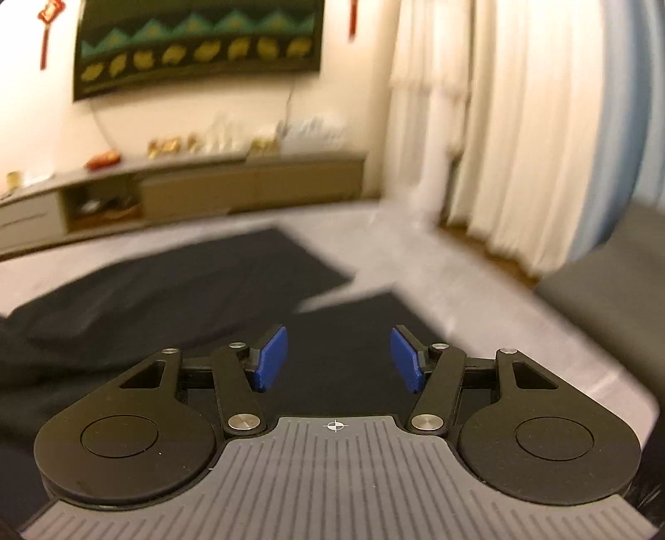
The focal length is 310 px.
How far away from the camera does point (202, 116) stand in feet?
5.025

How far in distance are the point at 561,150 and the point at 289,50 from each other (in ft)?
5.070

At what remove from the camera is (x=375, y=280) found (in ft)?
1.463

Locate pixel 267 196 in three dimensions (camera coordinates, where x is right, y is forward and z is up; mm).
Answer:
(-375, 1538, 361)

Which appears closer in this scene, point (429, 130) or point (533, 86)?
point (533, 86)

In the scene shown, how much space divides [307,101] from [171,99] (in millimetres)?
839

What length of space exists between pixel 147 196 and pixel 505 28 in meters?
2.077

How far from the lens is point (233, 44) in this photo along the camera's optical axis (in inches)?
50.88

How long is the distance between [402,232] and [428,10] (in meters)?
1.567

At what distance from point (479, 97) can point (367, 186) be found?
96.9 cm

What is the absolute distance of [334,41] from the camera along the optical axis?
5.137 feet

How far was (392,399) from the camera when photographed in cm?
26.2

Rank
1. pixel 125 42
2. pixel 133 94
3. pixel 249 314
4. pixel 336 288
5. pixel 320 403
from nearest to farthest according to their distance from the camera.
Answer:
pixel 320 403
pixel 249 314
pixel 336 288
pixel 125 42
pixel 133 94

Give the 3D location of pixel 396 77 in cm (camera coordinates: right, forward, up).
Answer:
(33.3, 159.1, 113.7)

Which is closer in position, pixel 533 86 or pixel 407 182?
pixel 533 86

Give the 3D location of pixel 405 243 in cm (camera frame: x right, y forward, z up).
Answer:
(11.8, 55.8, 4.1)

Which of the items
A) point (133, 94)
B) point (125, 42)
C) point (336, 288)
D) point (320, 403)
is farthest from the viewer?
point (133, 94)

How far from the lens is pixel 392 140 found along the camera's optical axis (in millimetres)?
1798

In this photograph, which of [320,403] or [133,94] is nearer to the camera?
[320,403]

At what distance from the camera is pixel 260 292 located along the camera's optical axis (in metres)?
0.393

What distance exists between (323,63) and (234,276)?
5.744ft

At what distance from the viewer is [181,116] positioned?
1.481 meters

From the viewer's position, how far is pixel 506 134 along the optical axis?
1464mm
